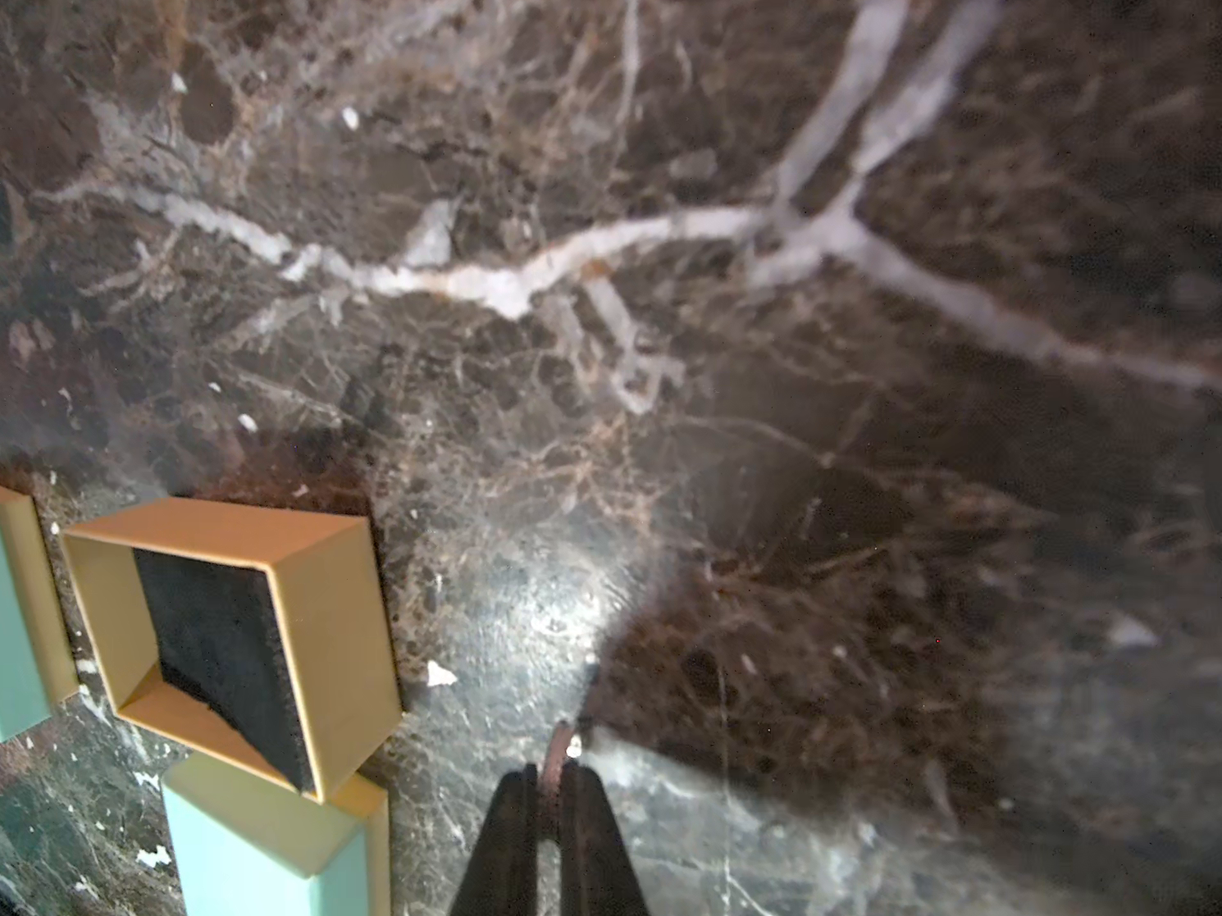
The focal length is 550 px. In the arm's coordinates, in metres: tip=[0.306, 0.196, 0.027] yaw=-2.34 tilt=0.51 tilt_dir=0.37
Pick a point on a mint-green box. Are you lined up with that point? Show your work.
Mint-green box: pixel (271, 855)
Spot straight below the gripper: (558, 775)
Offset right in the picture ≈ -0.061 m
Offset up in the picture ≈ -0.032 m
Picture right, in the arm's axes = (cos(yaw), sin(yaw)) = (cos(-2.34), sin(-2.34)) = (-0.696, -0.718)
Picture up, in the arm's axes = (-sin(yaw), cos(yaw)) = (0.718, -0.696)
Move = offset right · picture right + offset up · picture up = -0.061 · (-0.696, -0.718) + (-0.032) · (0.718, -0.696) = (0.019, 0.066) m
New position = tip + move = (0.306, 0.196) + (0.019, 0.066) = (0.325, 0.262) m
Distance to move = √(0.019² + 0.066²) = 0.069 m
Lined up (within 0.02 m)? 0.069 ≥ 0.02, so no
